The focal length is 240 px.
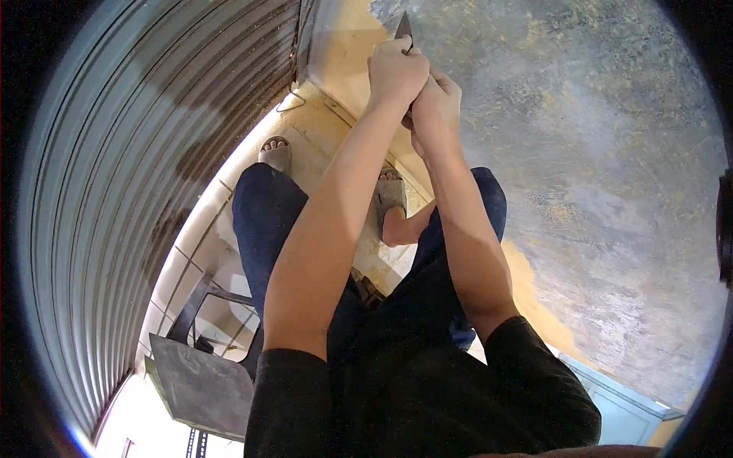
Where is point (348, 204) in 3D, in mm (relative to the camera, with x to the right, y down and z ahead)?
(-25, -23, 214)

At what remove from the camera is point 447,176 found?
0.255m

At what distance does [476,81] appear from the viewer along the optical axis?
0.305m

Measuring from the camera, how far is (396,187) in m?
0.757

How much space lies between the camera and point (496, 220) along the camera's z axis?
1.139 feet

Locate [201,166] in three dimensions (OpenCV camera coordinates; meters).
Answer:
(-0.484, -0.174, 0.501)

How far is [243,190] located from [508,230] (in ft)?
2.265

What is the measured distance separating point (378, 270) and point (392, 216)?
0.766 ft

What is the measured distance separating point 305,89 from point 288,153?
0.242m

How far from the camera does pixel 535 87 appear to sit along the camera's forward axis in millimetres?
229

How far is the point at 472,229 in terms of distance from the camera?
0.276m

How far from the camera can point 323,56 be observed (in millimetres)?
501

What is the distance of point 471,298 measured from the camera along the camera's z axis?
0.319m

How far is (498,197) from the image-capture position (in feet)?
1.133

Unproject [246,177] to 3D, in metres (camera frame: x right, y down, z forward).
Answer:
(-0.151, -0.061, 0.240)
